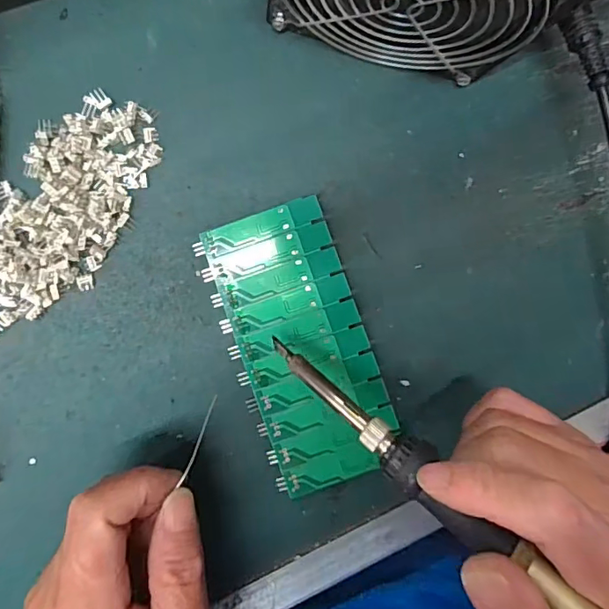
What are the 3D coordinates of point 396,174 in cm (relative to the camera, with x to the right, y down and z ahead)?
(5.0, -7.3, 26.6)

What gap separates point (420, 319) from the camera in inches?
10.89

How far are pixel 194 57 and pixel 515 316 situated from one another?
0.737ft

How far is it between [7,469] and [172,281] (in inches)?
4.66

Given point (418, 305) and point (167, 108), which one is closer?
point (167, 108)

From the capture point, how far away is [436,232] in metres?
0.271

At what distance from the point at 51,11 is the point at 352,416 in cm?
25.0

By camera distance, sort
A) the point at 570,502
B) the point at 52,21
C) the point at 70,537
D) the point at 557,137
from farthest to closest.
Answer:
the point at 557,137 > the point at 52,21 > the point at 70,537 > the point at 570,502

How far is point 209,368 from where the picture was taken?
26.1 centimetres

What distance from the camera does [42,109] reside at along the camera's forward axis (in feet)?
0.767

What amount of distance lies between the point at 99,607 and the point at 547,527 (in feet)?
0.507

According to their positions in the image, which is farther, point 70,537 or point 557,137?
point 557,137

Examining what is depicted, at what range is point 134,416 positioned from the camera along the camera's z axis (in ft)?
0.850

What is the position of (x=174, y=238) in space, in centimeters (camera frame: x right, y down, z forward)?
(-6.8, -3.6, 25.3)

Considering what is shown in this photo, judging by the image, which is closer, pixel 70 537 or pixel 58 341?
pixel 70 537

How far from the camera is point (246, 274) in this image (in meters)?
0.253

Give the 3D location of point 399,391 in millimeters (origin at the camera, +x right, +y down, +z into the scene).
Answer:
(49, 42, 278)

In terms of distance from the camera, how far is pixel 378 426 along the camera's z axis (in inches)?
8.57

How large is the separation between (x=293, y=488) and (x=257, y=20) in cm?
24.4

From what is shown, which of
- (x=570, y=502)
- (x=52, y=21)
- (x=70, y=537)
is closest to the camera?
(x=570, y=502)

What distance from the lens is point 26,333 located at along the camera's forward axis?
0.246 metres

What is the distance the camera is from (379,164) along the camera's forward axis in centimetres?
26.3

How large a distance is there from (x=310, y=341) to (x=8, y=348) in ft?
0.490
